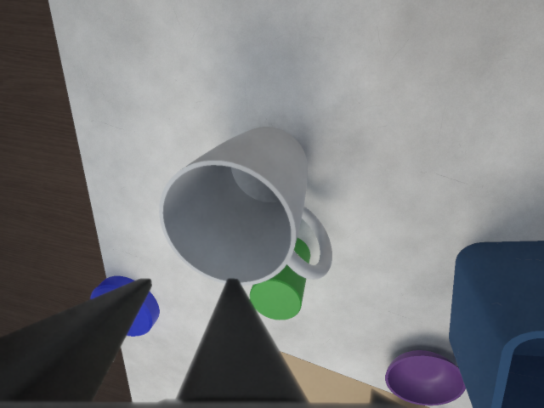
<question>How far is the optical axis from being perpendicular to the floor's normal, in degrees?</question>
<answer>61 degrees</answer>
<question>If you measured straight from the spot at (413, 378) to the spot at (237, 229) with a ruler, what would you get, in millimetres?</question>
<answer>287 millimeters</answer>
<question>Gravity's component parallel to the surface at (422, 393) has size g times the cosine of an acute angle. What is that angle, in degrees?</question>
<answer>35 degrees</answer>
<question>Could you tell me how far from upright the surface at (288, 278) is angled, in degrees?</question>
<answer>0 degrees</answer>
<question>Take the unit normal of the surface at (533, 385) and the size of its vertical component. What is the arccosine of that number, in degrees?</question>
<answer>90 degrees</answer>
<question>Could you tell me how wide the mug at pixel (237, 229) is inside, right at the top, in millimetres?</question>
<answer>82 millimeters</answer>
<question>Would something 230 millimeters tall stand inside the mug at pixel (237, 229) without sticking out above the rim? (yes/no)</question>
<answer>no</answer>
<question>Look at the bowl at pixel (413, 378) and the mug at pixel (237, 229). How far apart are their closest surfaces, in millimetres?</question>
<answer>170 millimeters</answer>
